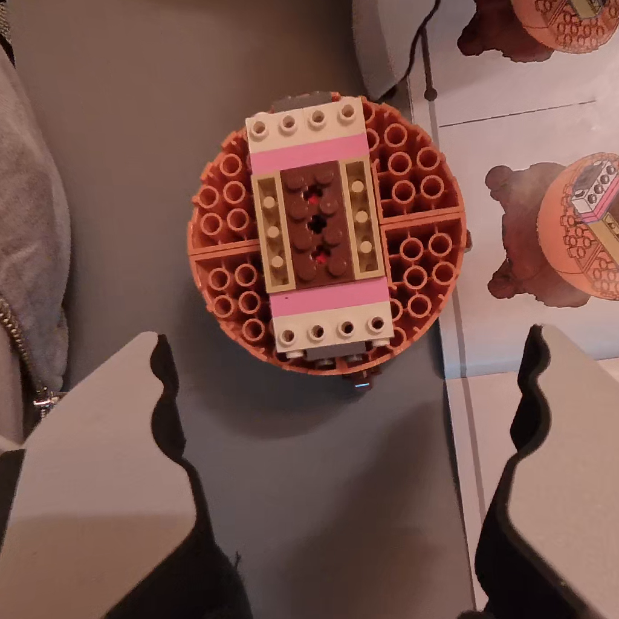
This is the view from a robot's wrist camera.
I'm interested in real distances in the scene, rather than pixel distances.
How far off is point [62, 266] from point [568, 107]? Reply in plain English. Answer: Best guess: 20.1 cm.
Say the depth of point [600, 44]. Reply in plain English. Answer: 18.6 cm.
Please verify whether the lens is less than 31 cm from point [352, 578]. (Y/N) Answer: Y
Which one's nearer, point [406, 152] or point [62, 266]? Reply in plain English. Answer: Going with point [406, 152].
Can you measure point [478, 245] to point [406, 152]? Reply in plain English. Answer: Somewhere around 5.7 cm.
